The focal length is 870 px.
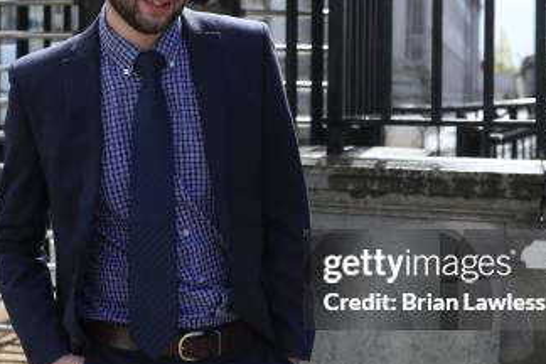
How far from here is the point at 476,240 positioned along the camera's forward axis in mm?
3010

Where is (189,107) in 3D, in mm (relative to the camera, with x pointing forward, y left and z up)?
(1977, 190, 171)

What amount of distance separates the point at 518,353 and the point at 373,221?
72 centimetres

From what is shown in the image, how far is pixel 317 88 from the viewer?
12.0 ft

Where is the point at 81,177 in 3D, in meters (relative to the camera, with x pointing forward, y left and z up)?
(1.92, 0.43, 0.01)

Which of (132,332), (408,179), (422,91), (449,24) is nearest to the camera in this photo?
(132,332)

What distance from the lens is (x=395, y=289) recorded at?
3081mm

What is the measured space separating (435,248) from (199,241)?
131 centimetres

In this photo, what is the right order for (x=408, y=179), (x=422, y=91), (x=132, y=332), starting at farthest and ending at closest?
1. (x=422, y=91)
2. (x=408, y=179)
3. (x=132, y=332)

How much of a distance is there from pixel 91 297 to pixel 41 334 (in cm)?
14

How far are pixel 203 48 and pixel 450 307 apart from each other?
1.48 metres

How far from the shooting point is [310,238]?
10.3 feet

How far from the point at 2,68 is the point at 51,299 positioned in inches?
140

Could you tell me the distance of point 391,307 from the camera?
122 inches

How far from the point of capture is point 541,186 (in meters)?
2.94

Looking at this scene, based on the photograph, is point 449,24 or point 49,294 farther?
point 449,24

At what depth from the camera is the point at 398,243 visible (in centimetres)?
307

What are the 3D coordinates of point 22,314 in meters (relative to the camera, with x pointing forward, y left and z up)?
(1.99, 0.58, -0.31)

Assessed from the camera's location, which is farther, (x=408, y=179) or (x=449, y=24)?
(x=449, y=24)

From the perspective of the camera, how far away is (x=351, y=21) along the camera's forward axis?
11.5 ft

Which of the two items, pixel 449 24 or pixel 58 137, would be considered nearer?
pixel 58 137

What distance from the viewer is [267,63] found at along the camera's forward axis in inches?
82.0

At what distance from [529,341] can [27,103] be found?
82.0 inches
